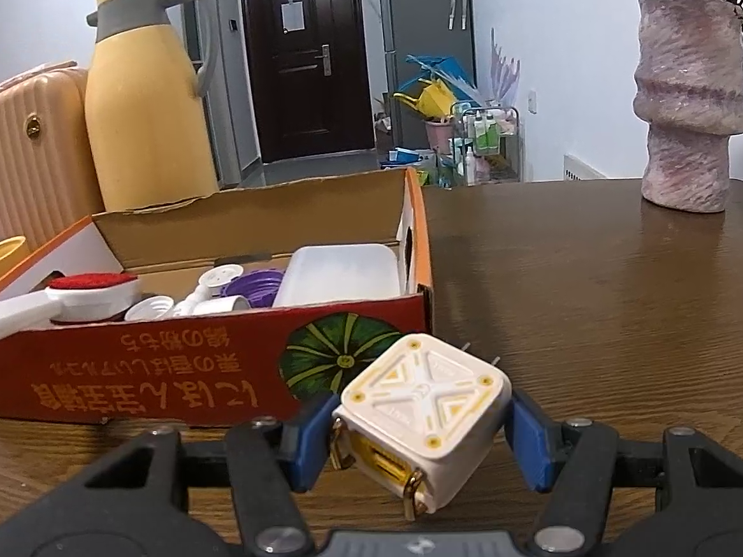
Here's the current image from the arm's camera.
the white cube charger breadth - 0.041 m
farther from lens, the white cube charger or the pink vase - The pink vase
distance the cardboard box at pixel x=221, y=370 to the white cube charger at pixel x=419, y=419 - 0.124 m
